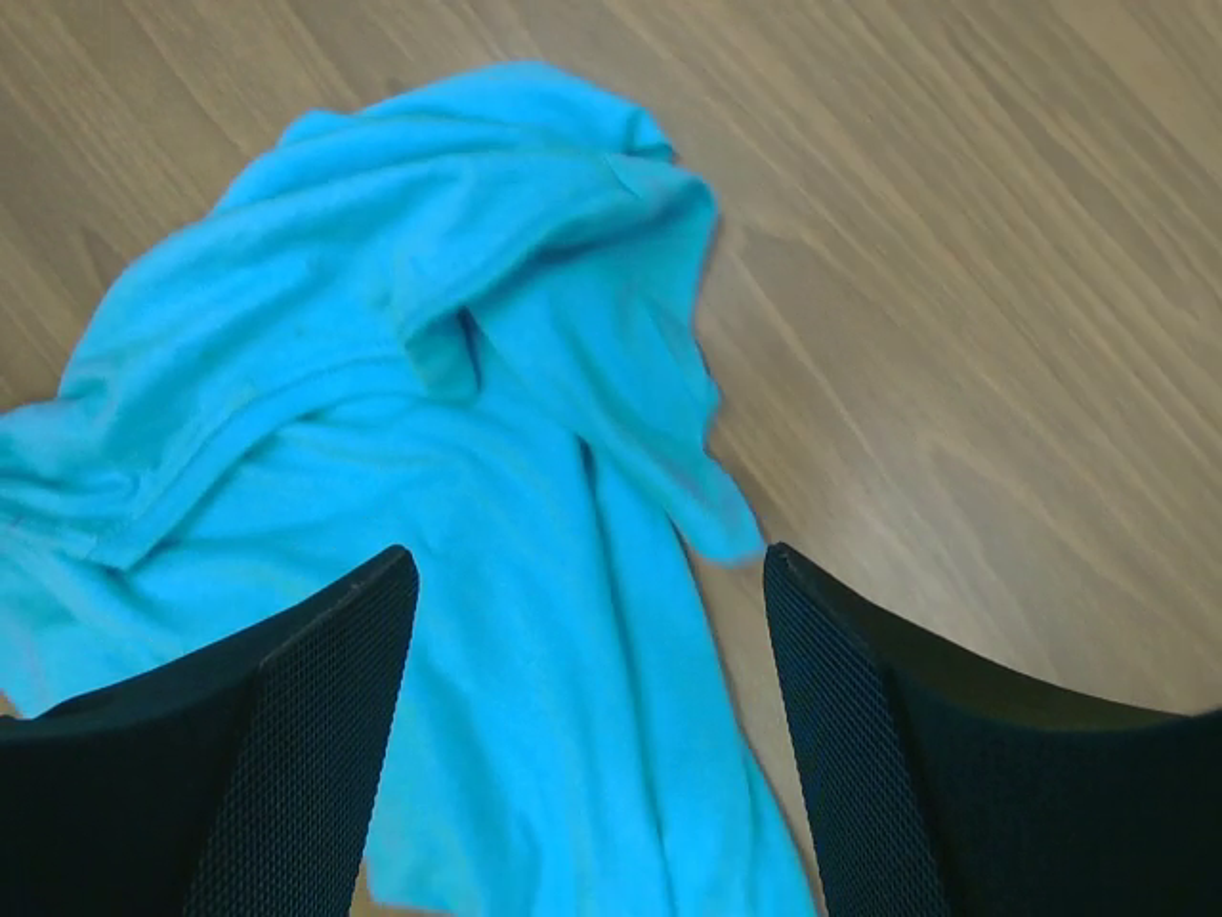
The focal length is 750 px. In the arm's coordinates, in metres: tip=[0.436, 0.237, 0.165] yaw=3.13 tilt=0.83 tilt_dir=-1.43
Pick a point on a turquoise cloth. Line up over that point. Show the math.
Turquoise cloth: at (417, 342)
Where the gripper would land: (656, 500)
Error right in the picture ~ -0.084 m
Error up in the picture ~ 0.057 m
Picture right, in the arm's axes = (cos(yaw), sin(yaw)) = (cos(3.13), sin(3.13)) = (-1.000, 0.012)
Picture up, in the arm's axes = (-sin(yaw), cos(yaw)) = (-0.012, -1.000)
Move = error right * picture right + error up * picture up = -0.084 * (-1.000, 0.012) + 0.057 * (-0.012, -1.000) = (0.083, -0.058) m
Goal = tip + move = (0.436, 0.237) + (0.083, -0.058) = (0.519, 0.179) m
Length of the move = sqrt(0.083**2 + (-0.058)**2) = 0.101 m
Already lined up (within 0.02 m)? 0.101 >= 0.02, so no
